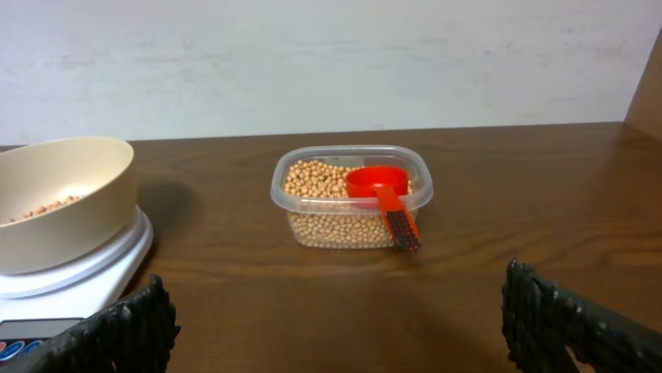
1. Need the left-right offset of the bowl at (79,166) wrt the fingertips. I need it in m. Round it.
left by 0.28 m
2. Lateral shift needed to align the end effector with the scoop (m)? Round it.
right by 0.05 m
3. In the direction the gripper is pointing, how far off is the scoop (m)? Round it.
0.27 m
4. The scale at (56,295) — left of the gripper or not?
yes
5. From the wrist camera view, how far is the container at (334,223) from the fingertips (m)? Round it.
0.23 m
